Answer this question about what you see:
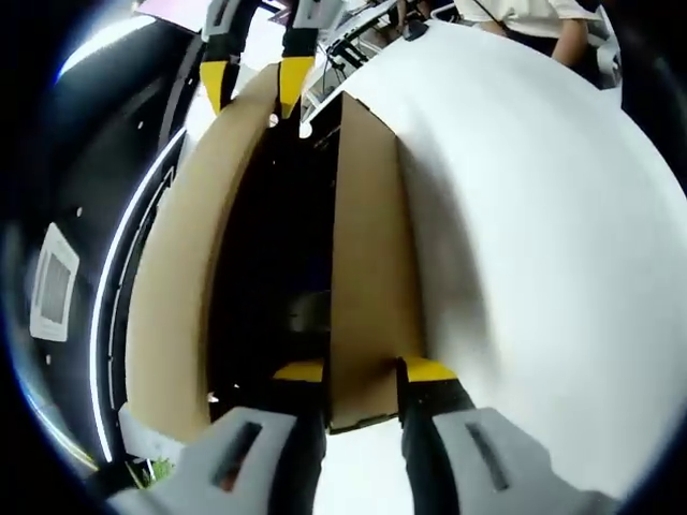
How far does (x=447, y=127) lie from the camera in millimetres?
203

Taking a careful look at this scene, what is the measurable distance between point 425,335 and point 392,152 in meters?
0.183

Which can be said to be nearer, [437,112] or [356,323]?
[356,323]

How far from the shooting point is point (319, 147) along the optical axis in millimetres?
239

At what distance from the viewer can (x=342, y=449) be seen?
171 millimetres

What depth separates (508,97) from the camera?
14.9 cm

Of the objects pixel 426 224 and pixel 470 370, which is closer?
pixel 470 370

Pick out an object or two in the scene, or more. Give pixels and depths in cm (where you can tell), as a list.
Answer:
- brown cardboard shoe box [172,269]
- white round table [536,247]: 11.8 cm

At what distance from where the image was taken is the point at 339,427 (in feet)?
0.273

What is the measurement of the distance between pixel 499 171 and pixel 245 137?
0.610 feet

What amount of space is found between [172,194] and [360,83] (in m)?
0.547

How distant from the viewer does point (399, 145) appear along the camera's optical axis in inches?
9.89

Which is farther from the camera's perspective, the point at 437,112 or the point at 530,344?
the point at 437,112

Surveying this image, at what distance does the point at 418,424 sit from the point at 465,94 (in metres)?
0.303

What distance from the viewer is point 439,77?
232 millimetres

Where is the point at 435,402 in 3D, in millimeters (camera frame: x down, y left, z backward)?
(51, -28, -66)

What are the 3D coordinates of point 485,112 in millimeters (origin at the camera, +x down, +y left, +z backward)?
(-153, -132, -169)

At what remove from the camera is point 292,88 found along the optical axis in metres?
0.113
